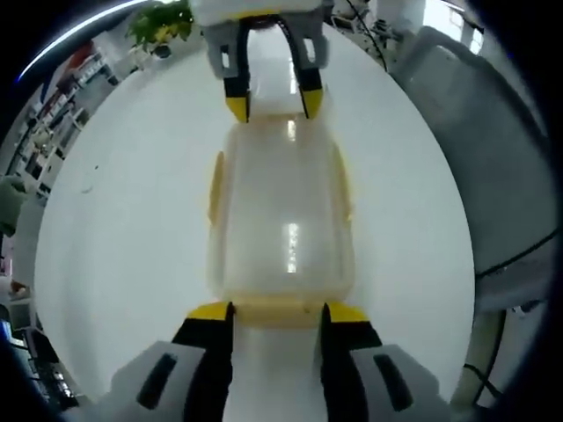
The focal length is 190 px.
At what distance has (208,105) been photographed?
22.5 cm

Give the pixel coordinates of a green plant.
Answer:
[163,22]

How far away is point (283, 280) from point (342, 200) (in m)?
0.081

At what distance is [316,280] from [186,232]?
11.9 cm

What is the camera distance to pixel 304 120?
18.8cm

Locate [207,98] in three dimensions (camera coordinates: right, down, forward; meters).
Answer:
(-0.112, -0.190, 0.235)

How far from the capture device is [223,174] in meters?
0.172

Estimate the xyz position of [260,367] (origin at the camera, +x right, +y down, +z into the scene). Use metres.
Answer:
(-0.013, 0.115, 0.109)

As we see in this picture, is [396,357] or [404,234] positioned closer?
[396,357]

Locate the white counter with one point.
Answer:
[132,193]

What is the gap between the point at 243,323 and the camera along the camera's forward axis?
4.67 inches

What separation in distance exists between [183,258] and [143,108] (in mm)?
374

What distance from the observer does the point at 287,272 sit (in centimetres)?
13.1

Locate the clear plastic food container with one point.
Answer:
(281, 206)

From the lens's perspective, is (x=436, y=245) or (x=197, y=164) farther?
(x=197, y=164)

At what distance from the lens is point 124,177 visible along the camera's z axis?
19.9 centimetres

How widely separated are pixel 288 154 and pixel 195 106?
187mm

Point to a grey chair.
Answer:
[492, 158]

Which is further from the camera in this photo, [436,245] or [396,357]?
[436,245]

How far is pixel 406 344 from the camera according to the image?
0.100 metres

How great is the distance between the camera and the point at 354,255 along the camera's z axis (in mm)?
134
